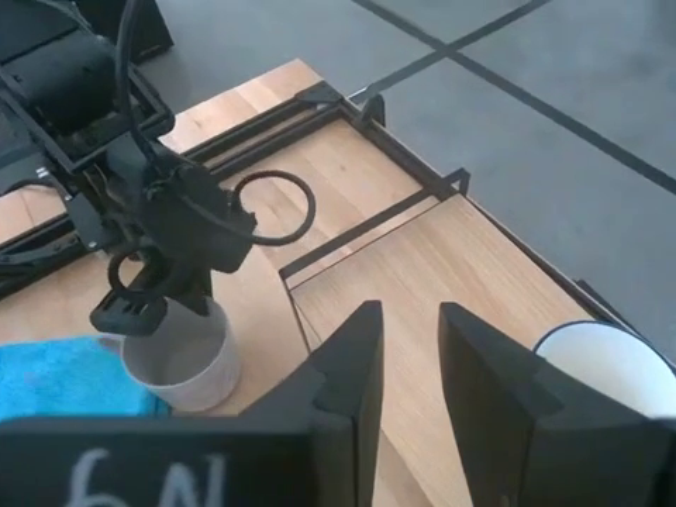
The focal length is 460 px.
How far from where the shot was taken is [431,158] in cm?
186.9

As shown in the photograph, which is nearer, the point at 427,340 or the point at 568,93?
the point at 427,340

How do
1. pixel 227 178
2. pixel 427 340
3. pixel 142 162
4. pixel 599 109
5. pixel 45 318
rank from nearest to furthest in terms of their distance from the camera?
pixel 142 162, pixel 427 340, pixel 45 318, pixel 227 178, pixel 599 109

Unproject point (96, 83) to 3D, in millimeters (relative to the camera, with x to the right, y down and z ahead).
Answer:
(-161, -114, 319)

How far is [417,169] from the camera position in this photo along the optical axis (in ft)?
2.170

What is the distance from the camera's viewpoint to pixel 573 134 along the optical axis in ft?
6.099

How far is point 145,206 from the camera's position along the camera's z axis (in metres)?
0.304

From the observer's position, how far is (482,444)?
75 mm

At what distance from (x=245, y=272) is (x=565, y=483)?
0.576 m

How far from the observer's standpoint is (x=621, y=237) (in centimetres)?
153.5

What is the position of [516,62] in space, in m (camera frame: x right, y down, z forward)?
(0.881, -0.943, 2.198)

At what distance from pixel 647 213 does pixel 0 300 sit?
6.049ft

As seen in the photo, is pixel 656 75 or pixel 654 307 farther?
pixel 656 75

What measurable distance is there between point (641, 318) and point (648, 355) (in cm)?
135.3

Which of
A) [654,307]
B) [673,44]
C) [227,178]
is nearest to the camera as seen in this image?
[227,178]

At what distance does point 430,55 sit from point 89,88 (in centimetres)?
227.7

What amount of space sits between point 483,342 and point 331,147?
2.204ft

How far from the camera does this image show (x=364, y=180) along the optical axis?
0.677m

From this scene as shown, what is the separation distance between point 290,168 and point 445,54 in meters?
1.925

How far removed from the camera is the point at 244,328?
559mm

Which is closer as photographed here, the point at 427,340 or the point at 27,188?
the point at 427,340

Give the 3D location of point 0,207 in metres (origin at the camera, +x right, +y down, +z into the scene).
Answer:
(-0.503, -0.069, 0.722)

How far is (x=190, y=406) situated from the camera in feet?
1.544
